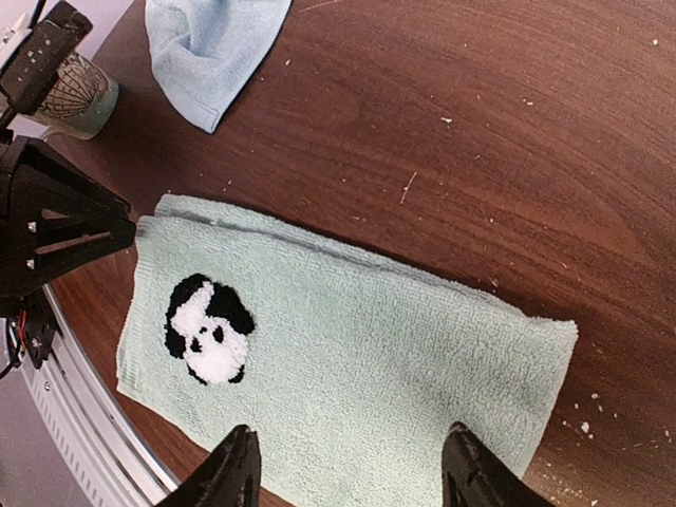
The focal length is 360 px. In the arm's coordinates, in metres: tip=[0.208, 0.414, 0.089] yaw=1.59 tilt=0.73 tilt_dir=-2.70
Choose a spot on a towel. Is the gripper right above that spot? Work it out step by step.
Towel: at (360, 353)
Where the gripper would land: (399, 402)
Error right in the picture ≈ -0.018 m
Error up in the picture ≈ 0.023 m
Picture right, in the arm's axes = (cos(yaw), sin(yaw)) = (cos(1.59), sin(1.59)) = (-0.019, 1.000)
Picture up, in the arm's axes = (-sin(yaw), cos(yaw)) = (-1.000, -0.019)
Move = error right × picture right + error up × picture up = -0.018 × (-0.019, 1.000) + 0.023 × (-1.000, -0.019) = (-0.023, -0.018) m
Goal = tip + move = (0.208, 0.414) + (-0.023, -0.018) = (0.185, 0.396) m
Length of the move = √((-0.023)² + (-0.018)²) = 0.029 m
Lined up (within 0.02 m)? 0.029 ≥ 0.02, so no
